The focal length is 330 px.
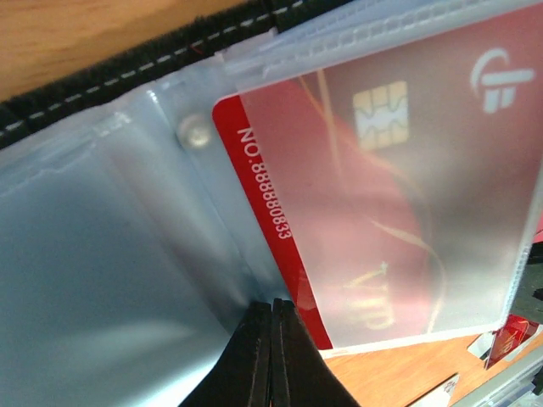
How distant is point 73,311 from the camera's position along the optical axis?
6.3 cm

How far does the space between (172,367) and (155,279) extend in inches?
1.38

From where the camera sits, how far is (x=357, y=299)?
3.45 inches

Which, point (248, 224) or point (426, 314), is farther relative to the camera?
point (426, 314)

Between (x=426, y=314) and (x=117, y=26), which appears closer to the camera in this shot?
(x=117, y=26)

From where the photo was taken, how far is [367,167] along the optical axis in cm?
6.2

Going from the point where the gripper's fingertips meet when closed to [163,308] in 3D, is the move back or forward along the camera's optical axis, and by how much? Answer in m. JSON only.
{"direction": "back", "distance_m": 0.020}

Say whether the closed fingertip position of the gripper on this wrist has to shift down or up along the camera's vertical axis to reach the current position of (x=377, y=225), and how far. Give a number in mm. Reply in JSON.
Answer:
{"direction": "up", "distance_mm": 28}

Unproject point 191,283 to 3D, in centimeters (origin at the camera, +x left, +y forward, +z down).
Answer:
(1.7, 7.5, 1.9)

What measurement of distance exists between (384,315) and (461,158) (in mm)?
51

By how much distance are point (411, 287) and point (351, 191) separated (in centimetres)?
3.7

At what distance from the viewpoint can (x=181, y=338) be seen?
0.084m

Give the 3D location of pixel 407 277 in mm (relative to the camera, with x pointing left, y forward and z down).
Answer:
(-35, 82, 19)

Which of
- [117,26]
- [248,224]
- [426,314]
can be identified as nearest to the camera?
[117,26]

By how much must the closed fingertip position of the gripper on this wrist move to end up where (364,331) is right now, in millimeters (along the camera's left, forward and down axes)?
(-27, 2, 5)

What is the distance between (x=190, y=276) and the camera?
0.073 meters

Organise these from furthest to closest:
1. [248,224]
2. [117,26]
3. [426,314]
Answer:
[426,314] → [248,224] → [117,26]

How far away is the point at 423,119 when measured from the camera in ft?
0.185

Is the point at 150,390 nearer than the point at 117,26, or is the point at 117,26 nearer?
the point at 117,26

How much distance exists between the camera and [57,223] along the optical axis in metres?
0.051

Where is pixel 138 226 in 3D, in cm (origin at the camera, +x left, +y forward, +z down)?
(2.3, 6.0, 0.5)

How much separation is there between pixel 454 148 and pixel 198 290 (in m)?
0.061

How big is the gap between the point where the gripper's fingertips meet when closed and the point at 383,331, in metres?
0.033

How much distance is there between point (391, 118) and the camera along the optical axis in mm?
56

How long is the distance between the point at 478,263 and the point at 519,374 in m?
0.343

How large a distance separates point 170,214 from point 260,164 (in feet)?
0.063

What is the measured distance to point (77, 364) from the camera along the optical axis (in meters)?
0.074
